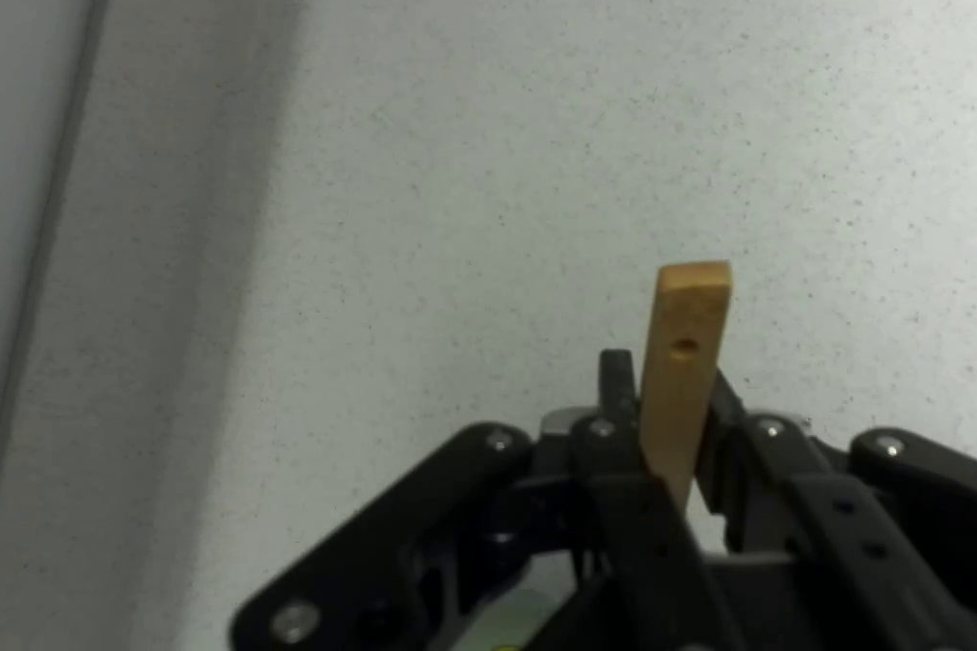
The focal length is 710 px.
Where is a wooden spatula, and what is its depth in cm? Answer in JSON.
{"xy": [679, 390], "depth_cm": 12.8}
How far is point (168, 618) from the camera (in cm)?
40.7
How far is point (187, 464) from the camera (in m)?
0.423
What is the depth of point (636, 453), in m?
0.119
